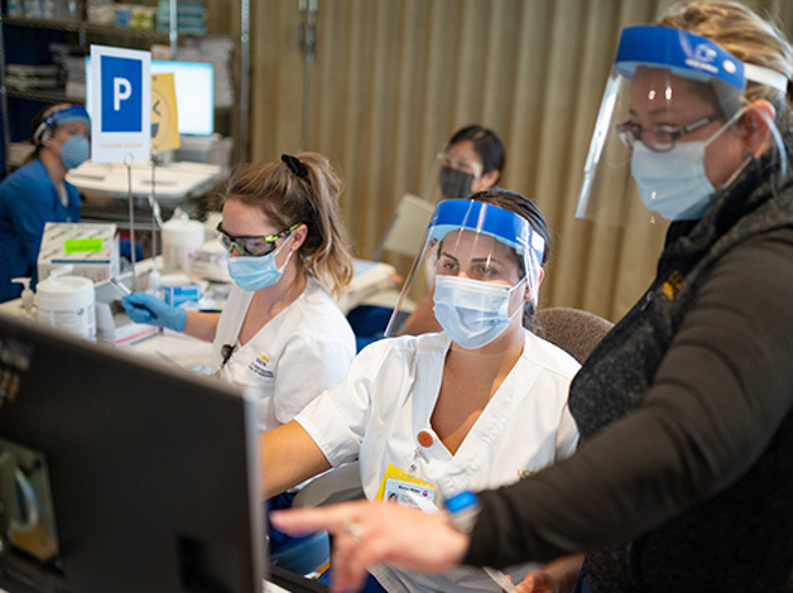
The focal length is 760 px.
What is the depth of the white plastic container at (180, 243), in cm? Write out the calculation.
Opposite edges: (179, 208), (179, 270)
Actual size ≈ 23.5 cm
Size in pixels = 270 − 208 = 62 px
Depth = focal length × actual size ÷ size in pixels = 760 × 23.5 ÷ 62 = 288.1 cm
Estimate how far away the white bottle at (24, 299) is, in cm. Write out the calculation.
Opposite edges: (21, 277), (30, 317)
Actual size ≈ 11.7 cm
Size in pixels = √((30 − 21)² + (317 − 277)²) = 41 px
Depth = focal length × actual size ÷ size in pixels = 760 × 11.7 ÷ 41 = 216.9 cm
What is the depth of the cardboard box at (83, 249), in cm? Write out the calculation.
Opposite edges: (38, 255), (119, 255)
Actual size ≈ 24.1 cm
Size in pixels = 119 − 38 = 81 px
Depth = focal length × actual size ÷ size in pixels = 760 × 24.1 ÷ 81 = 226.1 cm
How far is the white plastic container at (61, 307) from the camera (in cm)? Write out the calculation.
Opposite edges: (73, 275), (74, 334)
Actual size ≈ 15.5 cm
Size in pixels = √((74 − 73)² + (334 − 275)²) = 59 px
Depth = focal length × actual size ÷ size in pixels = 760 × 15.5 ÷ 59 = 199.7 cm
